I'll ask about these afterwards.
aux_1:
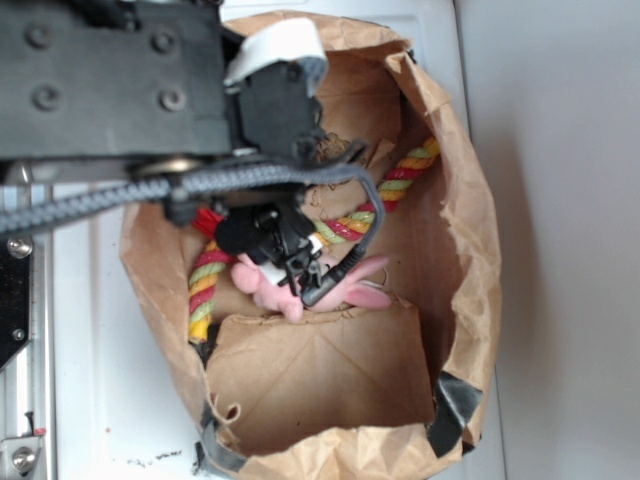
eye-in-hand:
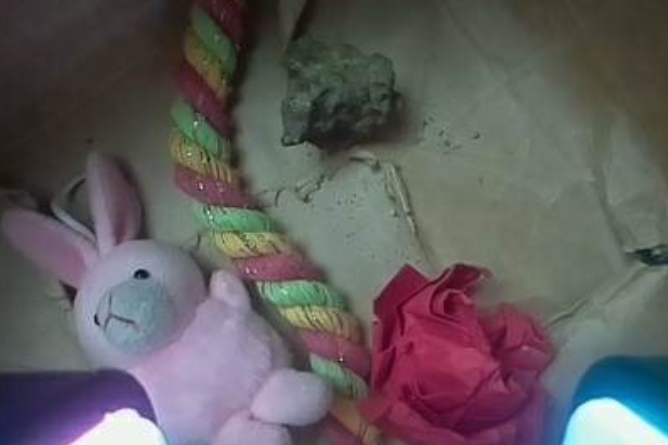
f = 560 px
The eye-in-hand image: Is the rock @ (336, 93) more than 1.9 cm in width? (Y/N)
Y

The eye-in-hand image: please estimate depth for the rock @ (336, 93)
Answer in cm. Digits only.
16

